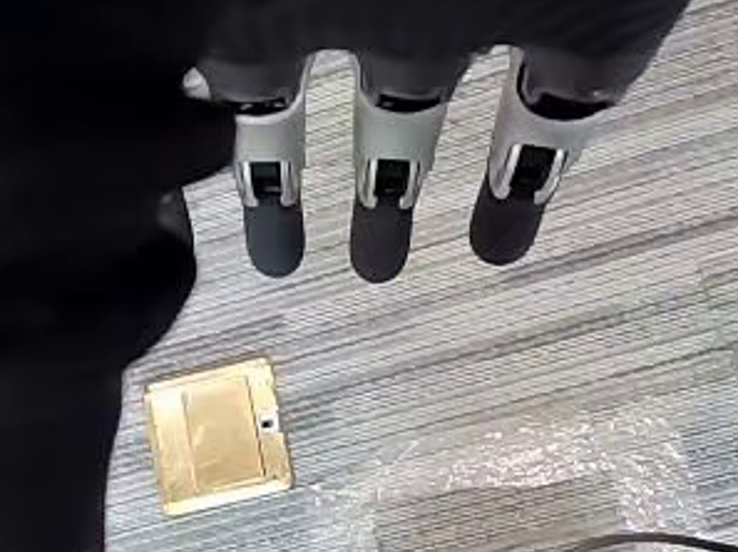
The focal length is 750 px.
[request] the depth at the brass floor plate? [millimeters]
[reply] 611 millimetres.
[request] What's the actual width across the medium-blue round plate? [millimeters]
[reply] Not in this picture.
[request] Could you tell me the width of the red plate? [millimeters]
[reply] Not in this picture.
